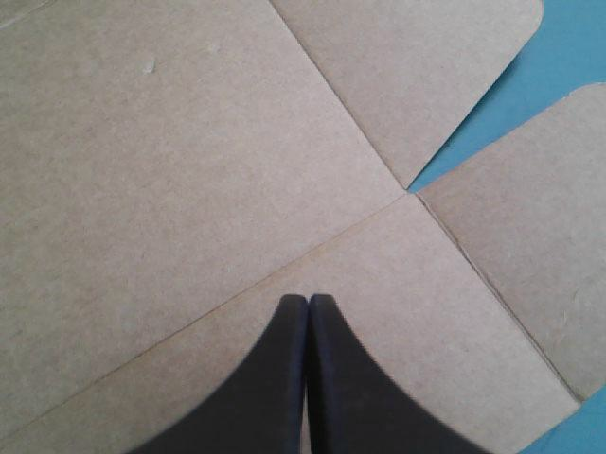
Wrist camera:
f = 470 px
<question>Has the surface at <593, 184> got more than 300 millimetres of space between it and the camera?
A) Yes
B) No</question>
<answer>B</answer>
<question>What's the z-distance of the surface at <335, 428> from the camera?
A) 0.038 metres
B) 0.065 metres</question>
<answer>B</answer>
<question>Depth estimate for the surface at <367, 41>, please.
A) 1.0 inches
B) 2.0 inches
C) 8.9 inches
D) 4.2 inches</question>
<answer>C</answer>
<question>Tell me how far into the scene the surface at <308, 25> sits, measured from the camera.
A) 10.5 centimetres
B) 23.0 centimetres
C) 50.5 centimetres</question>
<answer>B</answer>
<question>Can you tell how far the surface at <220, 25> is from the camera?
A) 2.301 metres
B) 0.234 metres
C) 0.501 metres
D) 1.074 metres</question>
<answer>B</answer>
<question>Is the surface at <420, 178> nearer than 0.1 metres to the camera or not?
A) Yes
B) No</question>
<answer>B</answer>
